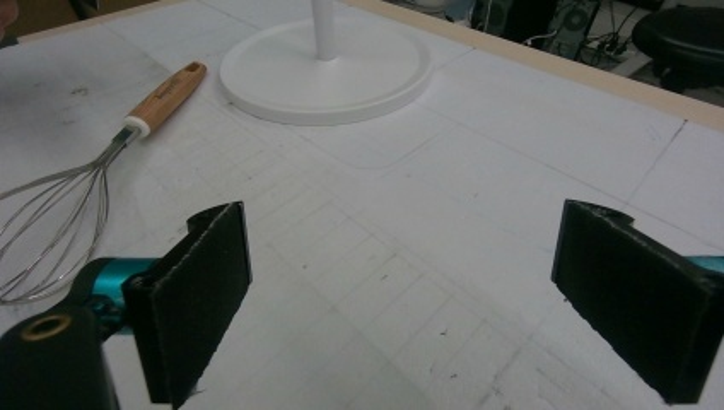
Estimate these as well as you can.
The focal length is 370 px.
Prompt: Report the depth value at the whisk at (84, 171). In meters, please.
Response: 0.266 meters

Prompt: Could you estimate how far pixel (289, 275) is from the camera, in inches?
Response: 7.9 inches

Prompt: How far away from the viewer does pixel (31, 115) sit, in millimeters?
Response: 326 millimeters

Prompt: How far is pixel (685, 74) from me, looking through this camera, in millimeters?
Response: 908 millimeters

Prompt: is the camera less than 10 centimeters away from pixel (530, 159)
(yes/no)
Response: no

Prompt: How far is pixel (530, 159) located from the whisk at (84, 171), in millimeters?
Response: 320 millimeters

